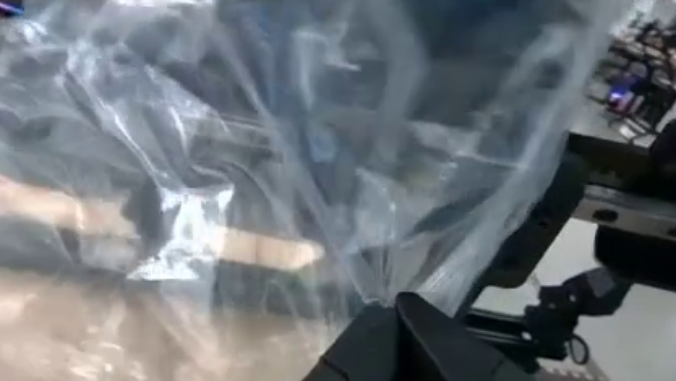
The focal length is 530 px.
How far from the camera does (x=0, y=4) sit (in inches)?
75.79

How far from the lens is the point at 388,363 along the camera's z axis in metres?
0.07

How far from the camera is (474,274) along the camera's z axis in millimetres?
135

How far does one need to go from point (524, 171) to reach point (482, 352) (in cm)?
7.9

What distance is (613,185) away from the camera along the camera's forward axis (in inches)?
5.87

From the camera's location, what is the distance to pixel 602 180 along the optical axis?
0.489 feet

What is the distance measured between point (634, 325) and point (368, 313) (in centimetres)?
316.9

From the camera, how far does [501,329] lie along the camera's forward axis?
851 millimetres

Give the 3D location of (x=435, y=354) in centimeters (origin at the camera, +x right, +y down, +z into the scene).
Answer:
(1.4, 2.3, 7.3)

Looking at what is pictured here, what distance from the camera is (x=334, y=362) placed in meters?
0.07

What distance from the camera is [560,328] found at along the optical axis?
814mm

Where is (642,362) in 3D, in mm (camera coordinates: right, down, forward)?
(1458, 822, 2444)
